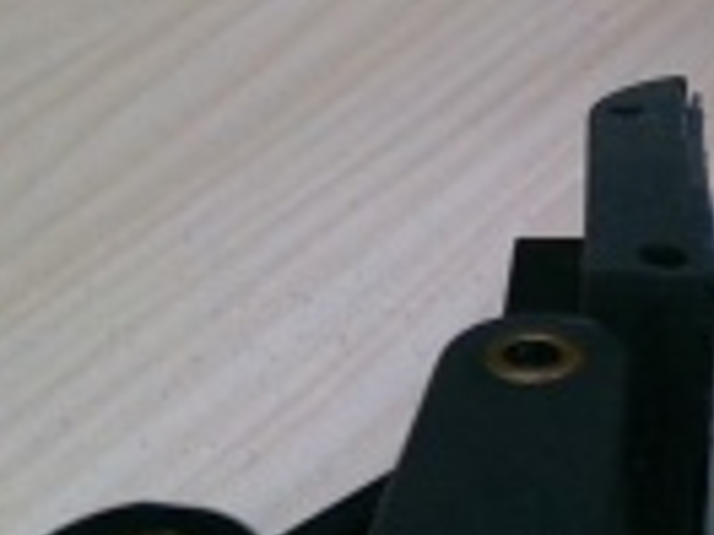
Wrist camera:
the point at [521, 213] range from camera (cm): 25.2
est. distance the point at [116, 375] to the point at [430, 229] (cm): 6.7
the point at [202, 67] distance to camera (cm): 28.2
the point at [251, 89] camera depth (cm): 27.7
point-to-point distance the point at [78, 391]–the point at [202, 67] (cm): 8.3
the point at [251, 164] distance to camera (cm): 26.5
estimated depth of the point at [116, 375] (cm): 24.0
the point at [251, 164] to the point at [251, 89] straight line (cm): 2.2
